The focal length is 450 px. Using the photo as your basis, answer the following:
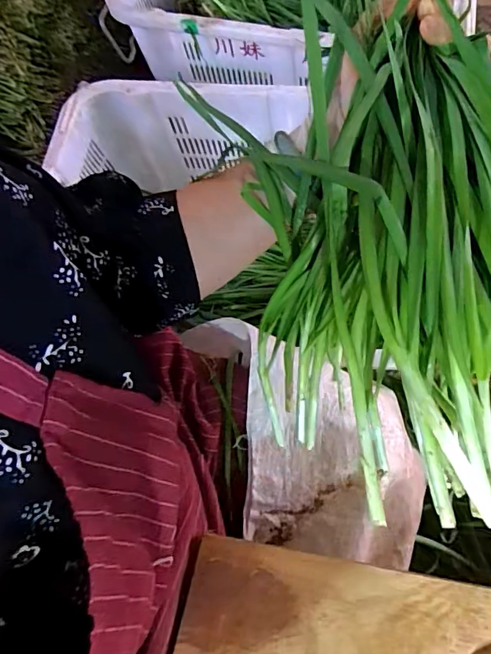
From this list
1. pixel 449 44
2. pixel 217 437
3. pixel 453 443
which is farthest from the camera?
pixel 217 437

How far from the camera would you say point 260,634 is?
1.117 feet

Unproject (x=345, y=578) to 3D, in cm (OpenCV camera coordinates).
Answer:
(8.1, 19.0, 34.3)

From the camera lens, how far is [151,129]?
2.738 feet

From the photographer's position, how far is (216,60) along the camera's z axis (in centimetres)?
87.9

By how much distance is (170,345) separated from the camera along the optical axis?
44.7 centimetres

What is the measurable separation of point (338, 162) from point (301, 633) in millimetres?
328

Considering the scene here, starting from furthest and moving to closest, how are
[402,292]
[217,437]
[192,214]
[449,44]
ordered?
[217,437], [192,214], [449,44], [402,292]

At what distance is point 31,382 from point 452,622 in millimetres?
327

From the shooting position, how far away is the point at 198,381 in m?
0.443

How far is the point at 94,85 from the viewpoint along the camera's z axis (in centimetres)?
75.6

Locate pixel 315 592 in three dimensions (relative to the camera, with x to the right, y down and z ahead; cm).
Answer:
(5.8, 19.8, 34.3)

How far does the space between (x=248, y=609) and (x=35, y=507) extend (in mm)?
198

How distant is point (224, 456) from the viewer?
0.417 m

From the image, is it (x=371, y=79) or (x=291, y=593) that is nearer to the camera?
(x=371, y=79)

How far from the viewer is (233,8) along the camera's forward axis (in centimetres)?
91.6

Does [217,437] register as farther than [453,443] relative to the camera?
Yes

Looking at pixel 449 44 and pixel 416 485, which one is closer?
pixel 449 44

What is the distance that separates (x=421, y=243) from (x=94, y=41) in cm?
113.2

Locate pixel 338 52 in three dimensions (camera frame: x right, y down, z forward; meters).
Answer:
(0.063, -0.181, 0.275)

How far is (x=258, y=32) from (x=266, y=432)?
0.717 metres

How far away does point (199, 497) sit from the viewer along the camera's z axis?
0.396 meters

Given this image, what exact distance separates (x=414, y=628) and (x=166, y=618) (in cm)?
18.1
